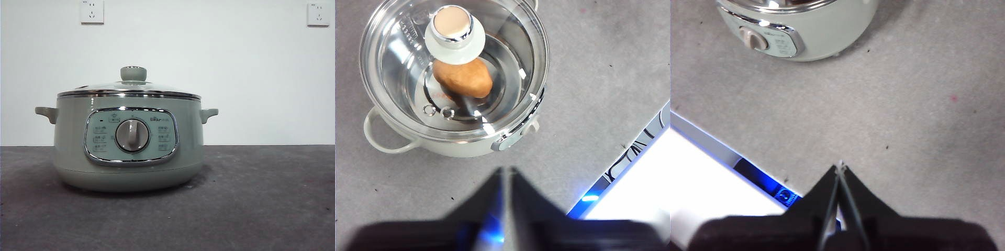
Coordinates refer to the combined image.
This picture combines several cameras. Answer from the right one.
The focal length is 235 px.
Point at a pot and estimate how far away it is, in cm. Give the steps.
Location: (827, 31)
Endpoints: (731, 30), (864, 30)
Size in the image = 864 − 731 = 133 px
True size ≈ 19.6 cm
Depth = focal length × true size / size in the image = 235 × 19.6 / 133 = 34.6 cm
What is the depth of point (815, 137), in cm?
37.5
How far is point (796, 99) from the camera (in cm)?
39.0
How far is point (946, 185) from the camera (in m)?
0.352
